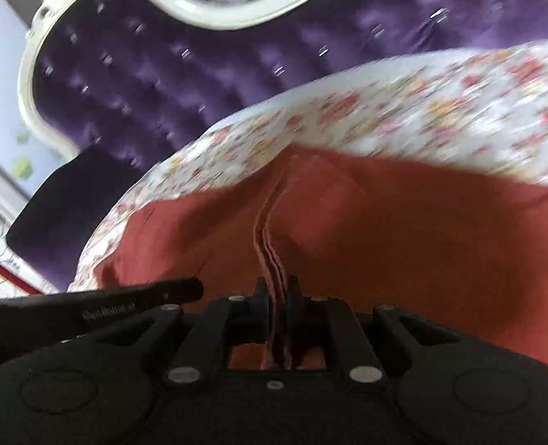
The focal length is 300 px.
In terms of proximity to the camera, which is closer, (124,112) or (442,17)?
(442,17)

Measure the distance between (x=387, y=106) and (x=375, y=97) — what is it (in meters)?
0.035

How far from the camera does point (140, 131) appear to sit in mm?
638

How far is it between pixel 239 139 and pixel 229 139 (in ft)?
0.101

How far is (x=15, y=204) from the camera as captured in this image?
2.052 feet

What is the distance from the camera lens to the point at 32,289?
675 mm

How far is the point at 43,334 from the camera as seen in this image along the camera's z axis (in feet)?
0.343

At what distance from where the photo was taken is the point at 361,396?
0.168 feet

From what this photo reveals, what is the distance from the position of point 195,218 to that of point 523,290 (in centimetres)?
31.2

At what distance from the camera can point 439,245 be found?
0.534ft

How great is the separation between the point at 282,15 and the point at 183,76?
0.786ft

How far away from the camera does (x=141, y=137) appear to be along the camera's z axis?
64.5 cm

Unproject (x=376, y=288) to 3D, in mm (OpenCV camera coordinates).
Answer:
(59, 38, 169)

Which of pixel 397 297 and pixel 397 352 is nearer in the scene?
pixel 397 352

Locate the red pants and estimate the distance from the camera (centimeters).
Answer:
(418,241), 17.3 centimeters

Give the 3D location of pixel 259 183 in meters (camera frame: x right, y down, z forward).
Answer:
(-0.015, -0.040, 0.314)

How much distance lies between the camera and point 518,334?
11.0 centimetres

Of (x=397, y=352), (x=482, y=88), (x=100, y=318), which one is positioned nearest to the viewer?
(x=397, y=352)
